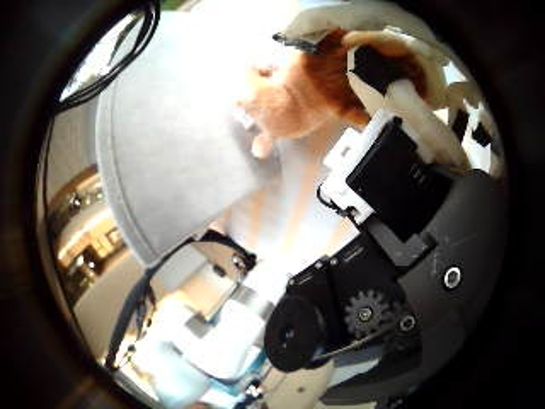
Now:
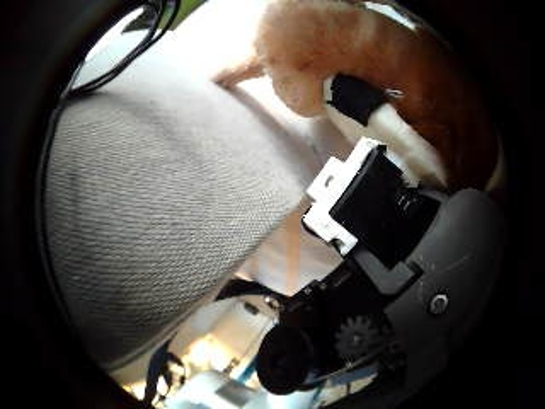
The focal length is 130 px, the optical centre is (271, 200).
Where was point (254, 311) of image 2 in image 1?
[222, 273]
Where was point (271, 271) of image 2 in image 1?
[241, 230]
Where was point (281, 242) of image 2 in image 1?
[250, 209]
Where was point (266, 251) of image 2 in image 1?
[239, 214]
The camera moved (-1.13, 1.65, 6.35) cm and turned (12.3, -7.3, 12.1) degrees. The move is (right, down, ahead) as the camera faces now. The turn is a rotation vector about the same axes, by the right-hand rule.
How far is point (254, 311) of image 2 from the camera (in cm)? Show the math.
Same point in image 1: (222, 273)
Lens distortion: too large to triangulate
Depth ≈ 232.3 cm
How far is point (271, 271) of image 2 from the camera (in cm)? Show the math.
Same point in image 1: (241, 230)
Lens distortion: too large to triangulate
Depth ≈ 18.5 cm
